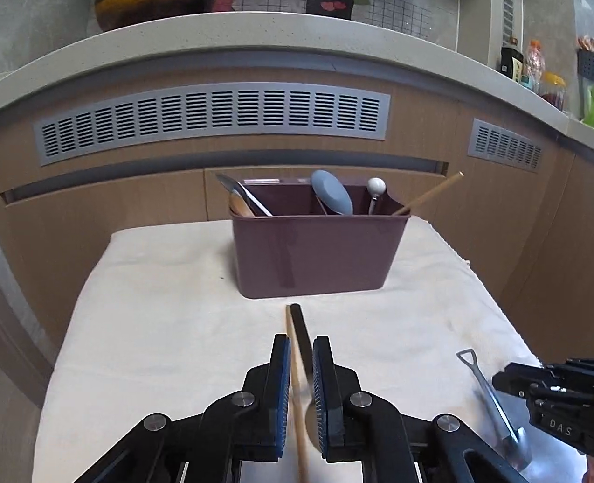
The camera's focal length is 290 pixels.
**Give the depth of the surface at 196,197 relative to the camera. I need it in inches.**
17.3 inches

**Does the surface at 199,168 sit beyond the 9 inches mark from the camera?**
yes

**distance from camera to the surface at 460,333? I need it in inches.**
10.8 inches

**What is the distance between the camera and the surface at 274,48? I need it in inches.**
13.0 inches

**The surface at 424,251: more than 22 inches from the lens or not?**
no

**At what distance from the camera does the surface at 147,132 appear? I need it in inches.**
14.4 inches

**How far do you reckon the surface at 274,48 is from the surface at 370,424? I need it in inches.**
16.4 inches

